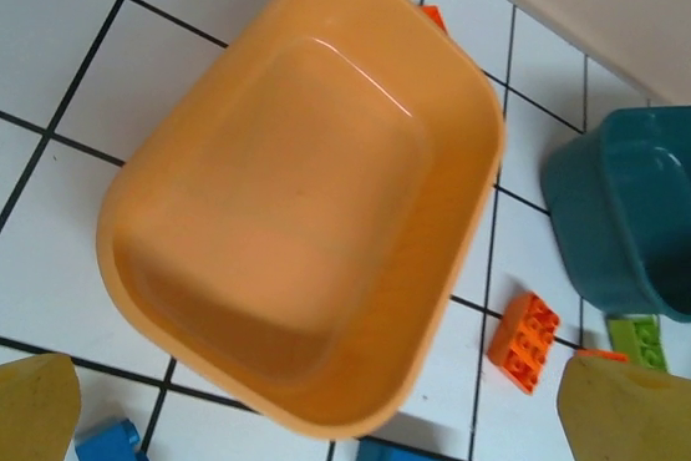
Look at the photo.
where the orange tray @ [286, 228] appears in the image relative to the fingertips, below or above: Above
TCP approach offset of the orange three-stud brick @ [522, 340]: 18.2 cm
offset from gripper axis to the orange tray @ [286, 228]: 1.7 cm left and 7.4 cm down
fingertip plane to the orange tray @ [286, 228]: 18.8 cm
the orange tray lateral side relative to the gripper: Left
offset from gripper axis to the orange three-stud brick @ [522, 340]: 13.8 cm right and 15.6 cm down
